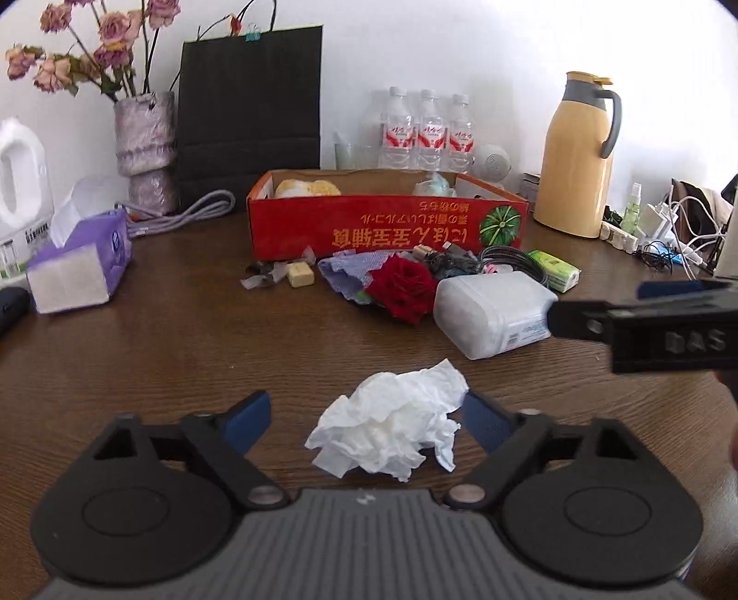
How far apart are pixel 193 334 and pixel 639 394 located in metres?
0.361

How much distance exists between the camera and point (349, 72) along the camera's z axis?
1.832 ft

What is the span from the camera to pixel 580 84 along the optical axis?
1.422 feet

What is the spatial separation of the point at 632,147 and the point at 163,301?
3.615 ft

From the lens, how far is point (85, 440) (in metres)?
0.150

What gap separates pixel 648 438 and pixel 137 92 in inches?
31.99

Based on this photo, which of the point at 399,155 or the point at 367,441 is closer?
the point at 367,441

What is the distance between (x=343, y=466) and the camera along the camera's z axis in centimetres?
13.9

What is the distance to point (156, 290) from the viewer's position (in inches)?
12.29

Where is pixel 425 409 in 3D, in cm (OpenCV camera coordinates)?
(2.5, 4.3, 14.4)

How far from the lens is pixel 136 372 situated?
0.208 m

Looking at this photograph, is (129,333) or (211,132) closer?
(129,333)

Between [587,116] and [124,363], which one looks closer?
[124,363]

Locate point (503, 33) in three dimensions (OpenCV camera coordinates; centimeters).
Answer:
(29.6, -59.9, 52.4)

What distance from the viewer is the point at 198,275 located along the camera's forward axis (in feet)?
1.130

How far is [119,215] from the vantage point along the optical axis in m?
0.334

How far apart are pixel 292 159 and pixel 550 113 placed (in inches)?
23.63

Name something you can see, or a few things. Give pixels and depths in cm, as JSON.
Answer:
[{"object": "black paper bag", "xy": [252, 110], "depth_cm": 48.4}, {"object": "yellow thermos", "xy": [582, 153], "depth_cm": 47.4}, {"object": "translucent plastic box", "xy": [493, 315], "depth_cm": 22.5}, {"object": "red cardboard box", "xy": [387, 220], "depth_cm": 36.7}, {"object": "green tissue pack", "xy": [556, 270], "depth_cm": 34.3}, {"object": "purple tissue box", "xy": [78, 263], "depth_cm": 25.0}]
